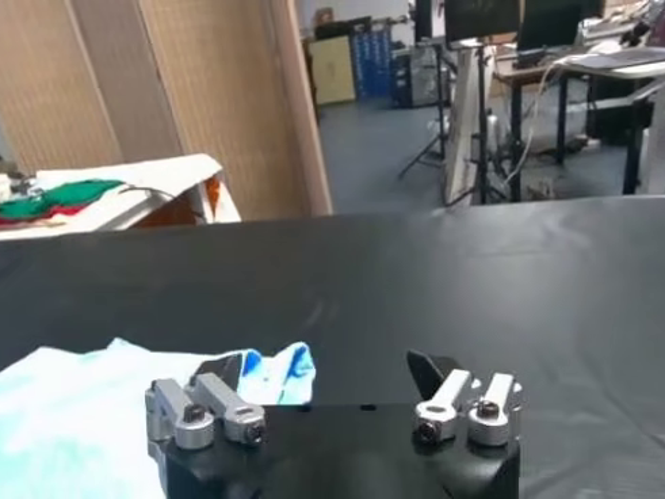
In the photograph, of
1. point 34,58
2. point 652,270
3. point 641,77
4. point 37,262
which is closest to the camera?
point 652,270

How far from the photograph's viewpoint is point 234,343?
40.3 cm

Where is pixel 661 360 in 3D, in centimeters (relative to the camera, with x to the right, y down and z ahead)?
(22.2, 7.5, 31.2)

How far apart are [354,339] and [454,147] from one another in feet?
8.263

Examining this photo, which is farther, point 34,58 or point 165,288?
point 34,58

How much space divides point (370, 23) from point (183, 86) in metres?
4.950

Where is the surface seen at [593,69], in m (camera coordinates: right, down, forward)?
(0.839, -0.577, 1.490)

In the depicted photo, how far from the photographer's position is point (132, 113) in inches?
80.06

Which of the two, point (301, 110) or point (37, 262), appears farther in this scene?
point (301, 110)

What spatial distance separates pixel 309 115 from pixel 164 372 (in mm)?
1289

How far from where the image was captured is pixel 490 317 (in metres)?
0.379

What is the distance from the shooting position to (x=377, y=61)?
20.408 ft

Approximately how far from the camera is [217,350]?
0.398 meters

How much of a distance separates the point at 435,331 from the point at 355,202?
286.8 centimetres

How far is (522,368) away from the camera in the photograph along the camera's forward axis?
1.061 ft

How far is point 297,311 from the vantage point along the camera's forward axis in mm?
436

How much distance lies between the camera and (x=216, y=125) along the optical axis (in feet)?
6.315

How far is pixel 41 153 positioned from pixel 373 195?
2.102 m

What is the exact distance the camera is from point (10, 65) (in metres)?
1.977

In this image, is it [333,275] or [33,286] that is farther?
[33,286]

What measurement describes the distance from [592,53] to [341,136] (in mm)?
3652

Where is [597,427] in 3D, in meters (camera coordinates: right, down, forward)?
(0.157, 0.106, 0.270)

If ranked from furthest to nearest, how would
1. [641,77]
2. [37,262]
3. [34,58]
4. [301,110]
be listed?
[34,58] > [301,110] > [641,77] > [37,262]
